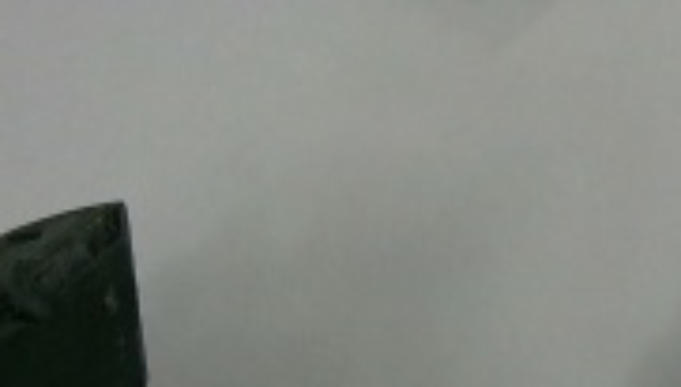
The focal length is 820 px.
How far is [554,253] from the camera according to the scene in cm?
15.0

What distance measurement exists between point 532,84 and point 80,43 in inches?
3.74

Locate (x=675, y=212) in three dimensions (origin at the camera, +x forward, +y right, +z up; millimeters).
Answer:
(155, 67, -4)

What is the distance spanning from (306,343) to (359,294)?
13mm

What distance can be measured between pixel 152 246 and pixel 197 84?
38 millimetres

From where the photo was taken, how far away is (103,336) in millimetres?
85

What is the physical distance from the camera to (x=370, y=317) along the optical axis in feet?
0.476

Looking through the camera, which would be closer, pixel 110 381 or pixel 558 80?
pixel 110 381

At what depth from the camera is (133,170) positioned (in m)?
0.163

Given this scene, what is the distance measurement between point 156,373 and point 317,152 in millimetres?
52

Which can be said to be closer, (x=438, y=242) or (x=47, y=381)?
(x=47, y=381)

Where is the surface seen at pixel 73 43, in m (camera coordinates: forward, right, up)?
(0.180, -0.054, 0.031)

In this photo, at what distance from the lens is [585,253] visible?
150 millimetres

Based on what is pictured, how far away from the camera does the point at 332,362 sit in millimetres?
141

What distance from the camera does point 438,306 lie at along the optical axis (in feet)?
0.479

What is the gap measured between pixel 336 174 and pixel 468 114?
0.031m

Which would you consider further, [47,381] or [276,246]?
[276,246]

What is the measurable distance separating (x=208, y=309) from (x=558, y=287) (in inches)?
2.47

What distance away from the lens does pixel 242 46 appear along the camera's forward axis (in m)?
0.179

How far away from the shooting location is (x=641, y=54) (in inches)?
6.95

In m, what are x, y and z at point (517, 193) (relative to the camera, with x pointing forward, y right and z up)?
(0.158, 0.035, 0.000)
